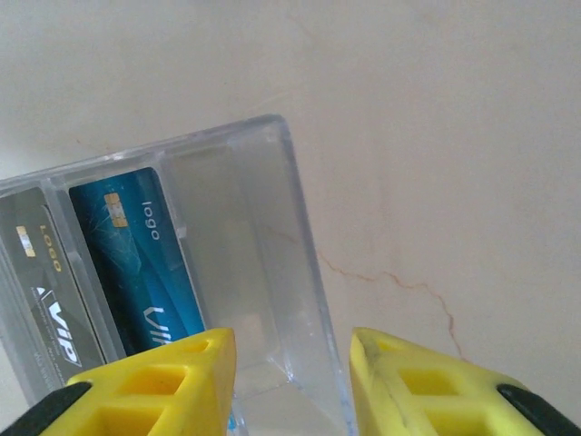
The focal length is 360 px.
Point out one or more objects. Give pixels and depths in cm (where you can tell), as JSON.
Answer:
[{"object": "clear plastic box", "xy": [246, 226]}, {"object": "dark card", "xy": [41, 301], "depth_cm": 13.0}, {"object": "blue card", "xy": [136, 262], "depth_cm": 11.2}]

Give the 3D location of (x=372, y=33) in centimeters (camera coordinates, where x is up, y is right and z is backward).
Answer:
(7.9, 3.6, -15.1)

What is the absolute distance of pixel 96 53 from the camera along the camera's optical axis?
0.451ft

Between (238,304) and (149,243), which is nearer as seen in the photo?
(149,243)

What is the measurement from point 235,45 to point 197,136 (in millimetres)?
40

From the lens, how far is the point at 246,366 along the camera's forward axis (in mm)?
168

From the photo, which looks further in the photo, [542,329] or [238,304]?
[542,329]

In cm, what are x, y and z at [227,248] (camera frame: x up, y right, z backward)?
(-1.3, -2.7, -15.8)

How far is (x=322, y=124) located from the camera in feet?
0.507

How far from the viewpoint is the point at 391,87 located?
0.156m

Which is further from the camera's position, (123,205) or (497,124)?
(497,124)

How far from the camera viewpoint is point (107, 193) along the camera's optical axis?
0.109 m

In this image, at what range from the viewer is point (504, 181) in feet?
0.563

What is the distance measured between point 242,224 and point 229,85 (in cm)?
5.8

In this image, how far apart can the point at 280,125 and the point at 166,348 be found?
103 millimetres

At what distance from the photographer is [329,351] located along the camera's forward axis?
174mm

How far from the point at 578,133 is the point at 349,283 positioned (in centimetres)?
13.5

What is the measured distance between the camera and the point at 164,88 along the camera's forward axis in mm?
143
